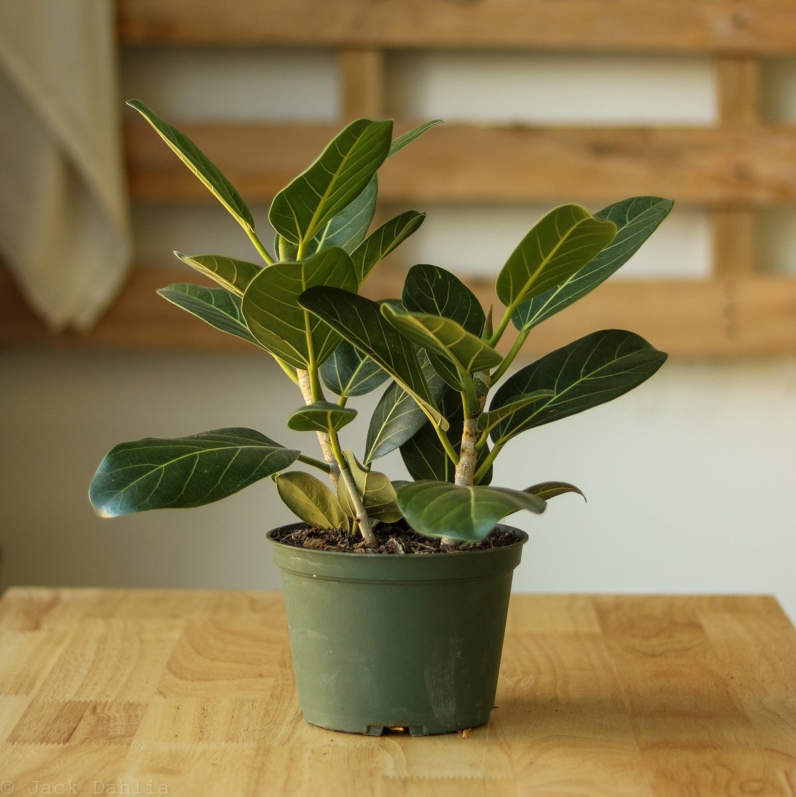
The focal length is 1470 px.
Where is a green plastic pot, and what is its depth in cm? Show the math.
Pixel: (397, 636)
Edge pixels: (291, 636), (502, 633)
Size in the image = √((502 − 291)² + (636 − 633)²) = 211 px
Real size ≈ 12.4 cm
Distance = focal length × real size / size in the image = 1470 × 12.4 / 211 = 86.4 cm
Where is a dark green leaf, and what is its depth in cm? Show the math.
Pixel: (183, 469)
Edge pixels: (89, 490), (298, 451)
Size in the image = √((298 − 89)² + (490 − 451)²) = 213 px
Real size ≈ 11.8 cm
Distance = focal length × real size / size in the image = 1470 × 11.8 / 213 = 81.4 cm
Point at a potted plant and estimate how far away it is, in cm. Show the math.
Pixel: (434, 406)
Edge pixels: (377, 732), (405, 134)
Size in the image = √((405 − 377)² + (732 − 134)²) = 599 px
Real size ≈ 34.9 cm
Distance = focal length × real size / size in the image = 1470 × 34.9 / 599 = 85.6 cm
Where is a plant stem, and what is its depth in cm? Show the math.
Pixel: (321, 435)
Edge pixels: (301, 370), (335, 487)
Size in the image = √((335 − 301)² + (487 − 370)²) = 122 px
Real size ≈ 7.5 cm
Distance = focal length × real size / size in the image = 1470 × 7.5 / 122 = 90.4 cm
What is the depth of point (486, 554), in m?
0.85
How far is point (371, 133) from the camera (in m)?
0.78
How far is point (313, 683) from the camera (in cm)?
88.3
